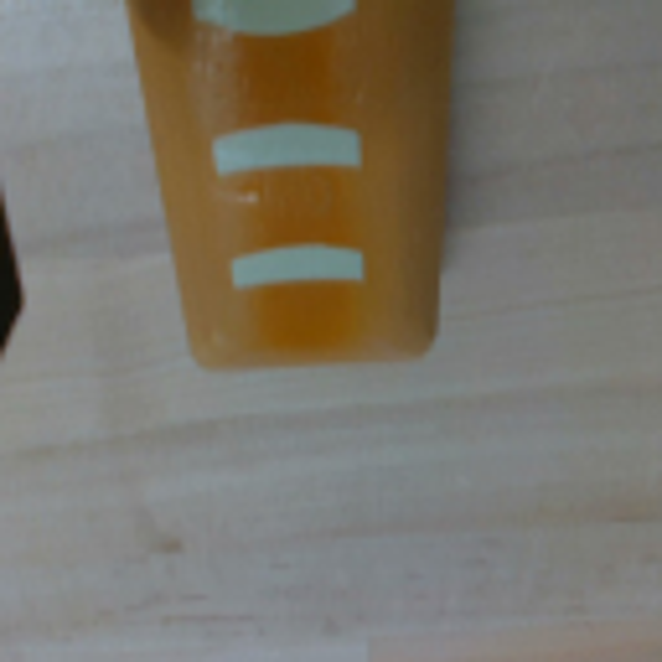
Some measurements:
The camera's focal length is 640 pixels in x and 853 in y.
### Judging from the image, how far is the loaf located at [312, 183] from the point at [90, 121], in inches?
1.9 inches

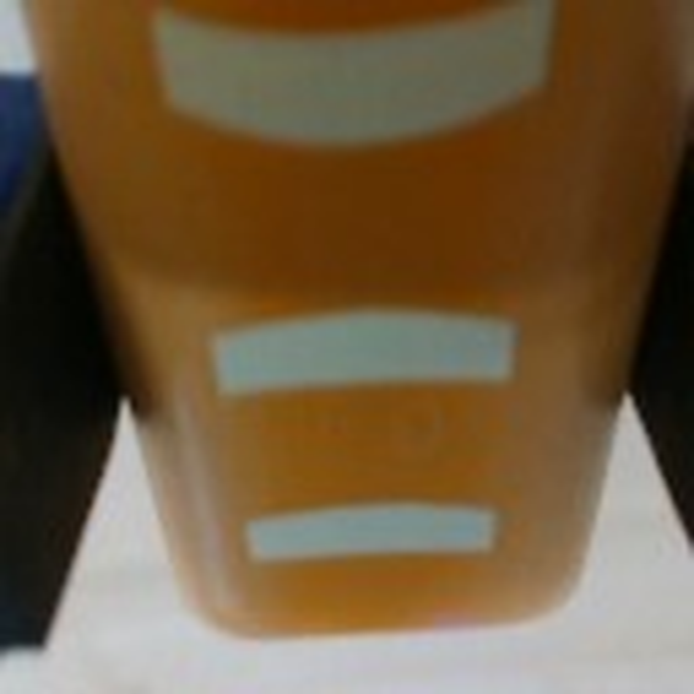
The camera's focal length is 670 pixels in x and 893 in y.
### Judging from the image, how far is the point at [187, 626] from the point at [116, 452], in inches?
1.4 inches

